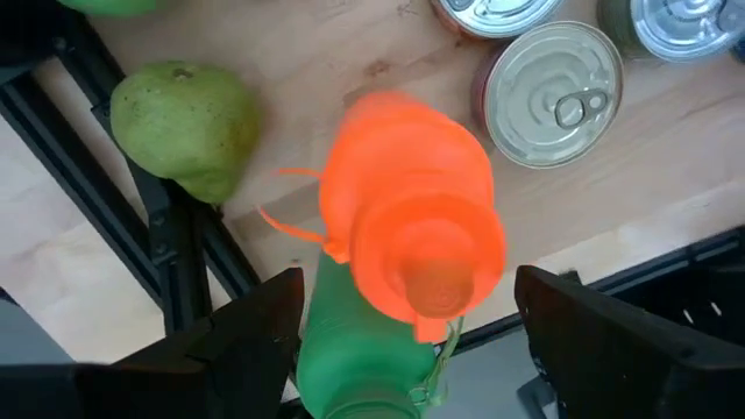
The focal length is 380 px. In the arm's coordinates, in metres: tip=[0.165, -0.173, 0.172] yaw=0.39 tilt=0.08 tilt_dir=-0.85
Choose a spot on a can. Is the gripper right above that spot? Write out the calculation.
Can: at (547, 89)
Spot straight below the gripper: (410, 278)
Gap right in the picture ≈ 0.100 m
Gap up in the picture ≈ 0.036 m
Picture right, in the arm's axes = (cos(yaw), sin(yaw)) = (cos(0.39), sin(0.39)) = (0.925, 0.380)
Picture up, in the arm's axes = (-sin(yaw), cos(yaw)) = (-0.380, 0.925)
Move = gap right · picture right + gap up · picture up = 0.100 · (0.925, 0.380) + 0.036 · (-0.380, 0.925) = (0.079, 0.071) m
New position = tip + move = (0.165, -0.173) + (0.079, 0.071) = (0.244, -0.102) m
Length of the move = √(0.079² + 0.071²) = 0.106 m
Lined up (within 0.02 m)? 0.106 ≥ 0.02, so no
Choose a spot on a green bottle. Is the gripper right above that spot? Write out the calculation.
Green bottle: at (363, 364)
Spot straight below the gripper: (410, 278)
Gap right in the picture ≈ -0.015 m
Gap up in the picture ≈ -0.075 m
Picture right, in the arm's axes = (cos(yaw), sin(yaw)) = (cos(0.39), sin(0.39)) = (0.925, 0.380)
Picture up, in the arm's axes = (-sin(yaw), cos(yaw)) = (-0.380, 0.925)
Move = gap right · picture right + gap up · picture up = -0.015 · (0.925, 0.380) + (-0.075) · (-0.380, 0.925) = (0.015, -0.075) m
New position = tip + move = (0.165, -0.173) + (0.015, -0.075) = (0.180, -0.248) m
Length of the move = √(0.015² + (-0.075)²) = 0.076 m
Lined up (within 0.02 m)? 0.076 ≥ 0.02, so no
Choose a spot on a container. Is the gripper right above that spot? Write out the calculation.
Container: at (679, 30)
Spot straight below the gripper: (410, 278)
Gap right in the picture ≈ 0.177 m
Gap up in the picture ≈ 0.069 m
Picture right, in the arm's axes = (cos(yaw), sin(yaw)) = (cos(0.39), sin(0.39)) = (0.925, 0.380)
Picture up, in the arm's axes = (-sin(yaw), cos(yaw)) = (-0.380, 0.925)
Move = gap right · picture right + gap up · picture up = 0.177 · (0.925, 0.380) + 0.069 · (-0.380, 0.925) = (0.138, 0.131) m
New position = tip + move = (0.165, -0.173) + (0.138, 0.131) = (0.303, -0.042) m
Length of the move = √(0.138² + 0.131²) = 0.190 m
Lined up (within 0.02 m)? 0.190 ≥ 0.02, so no
